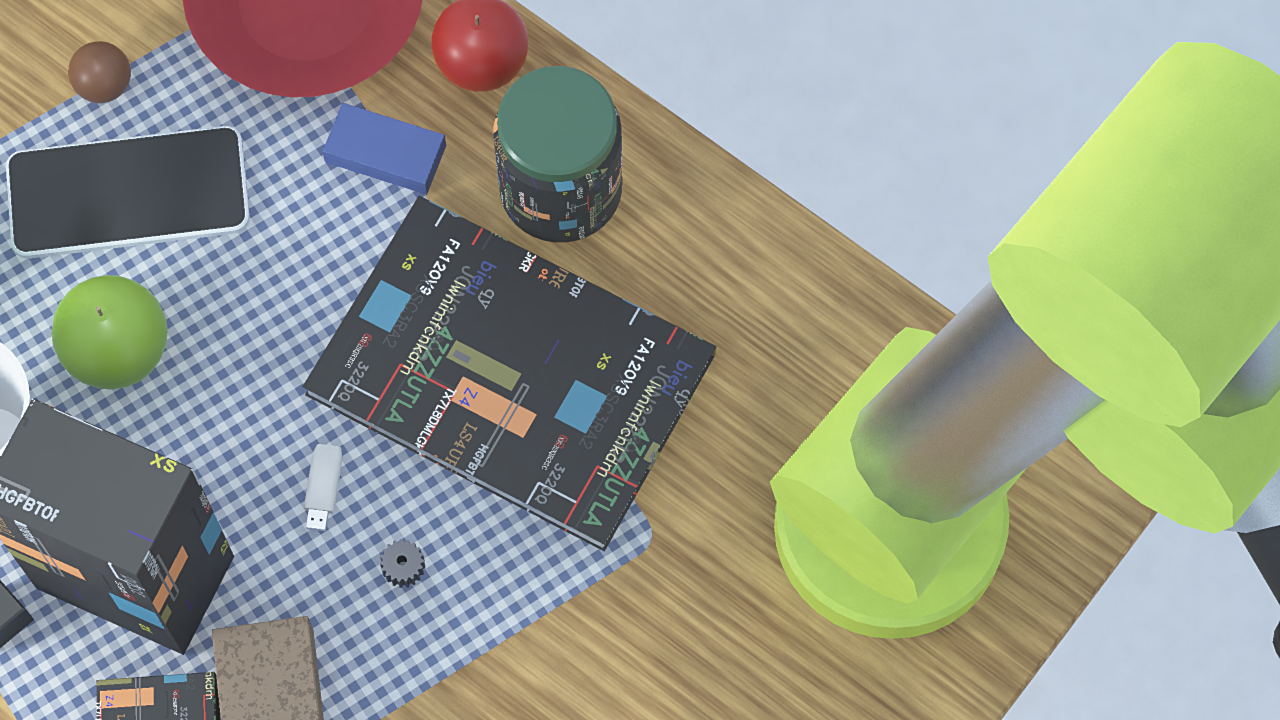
<question>So how far is the gear at x=399, y=556 from the phone at x=127, y=192?</question>
<answer>About 0.3 m, straight-line.</answer>
<question>Work out how far the phone at x=127, y=192 is from the camera's viewpoint.</question>
<answer>Roughly 1.9 m.</answer>
<question>Depth reading at the book at x=510, y=372?</question>
<answer>That's 1.9 m.</answer>
